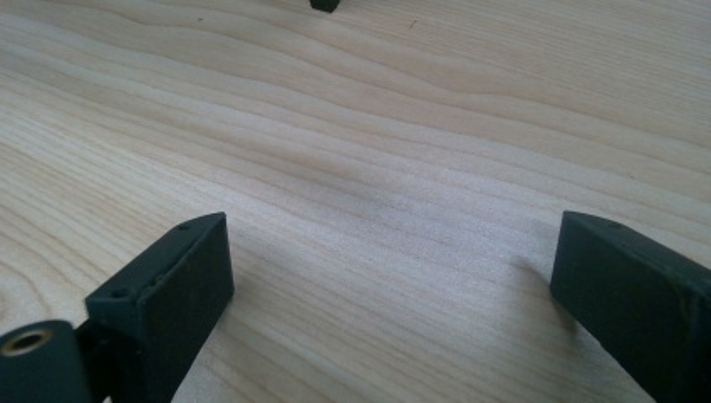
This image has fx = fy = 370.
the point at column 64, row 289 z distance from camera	11.7 cm.
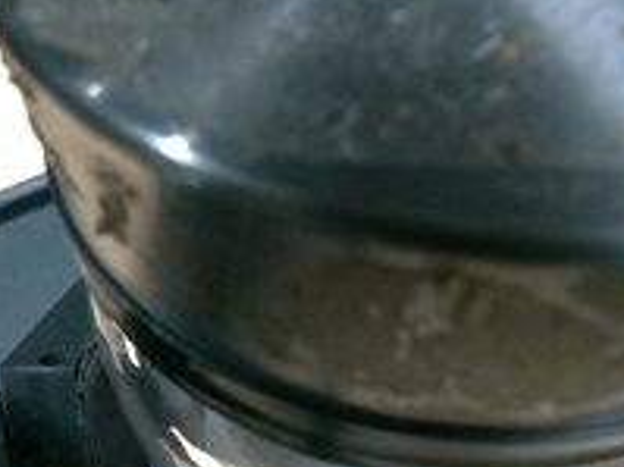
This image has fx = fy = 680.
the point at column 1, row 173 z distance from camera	24.4 cm.
